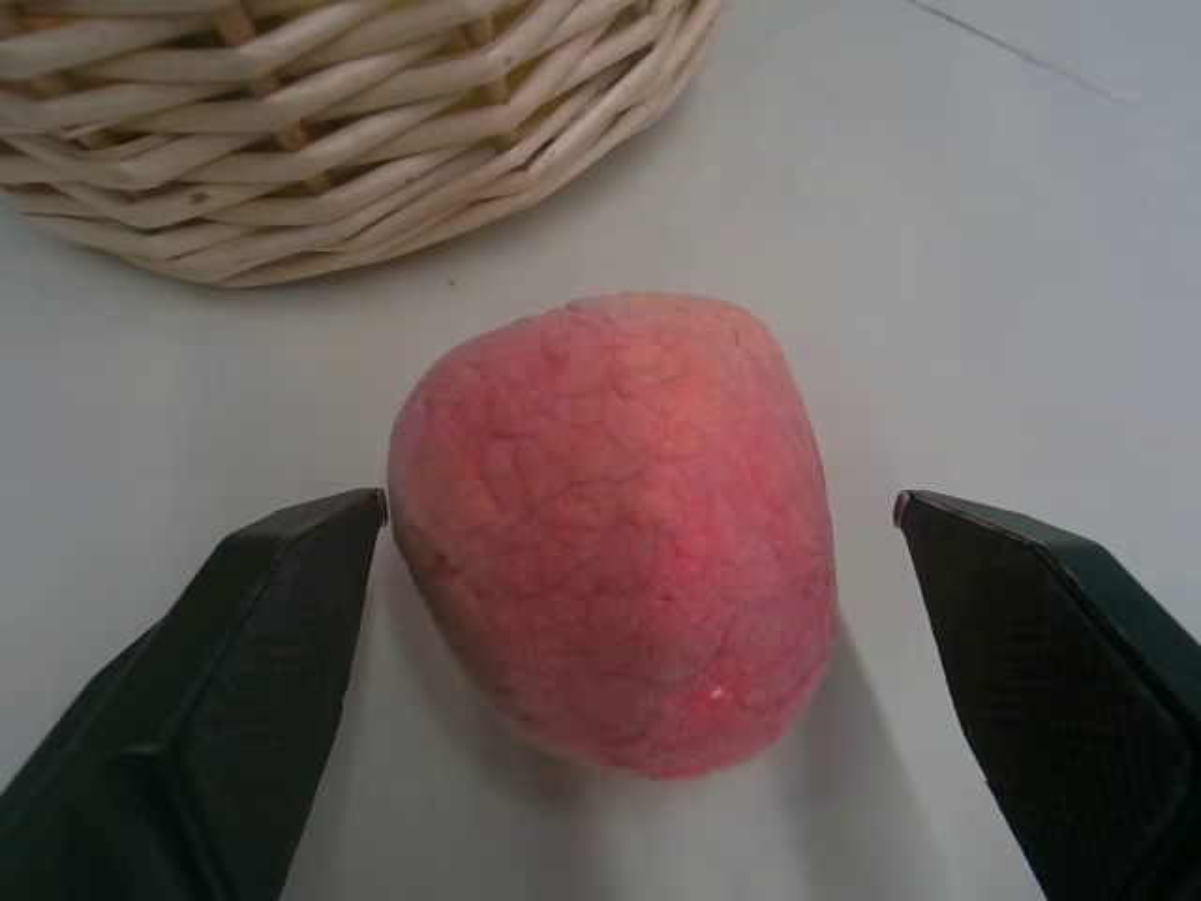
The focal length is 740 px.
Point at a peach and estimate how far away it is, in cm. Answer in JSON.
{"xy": [610, 517], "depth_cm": 7.7}
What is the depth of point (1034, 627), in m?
0.071
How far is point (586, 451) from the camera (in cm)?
7.9
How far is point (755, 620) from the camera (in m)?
0.079
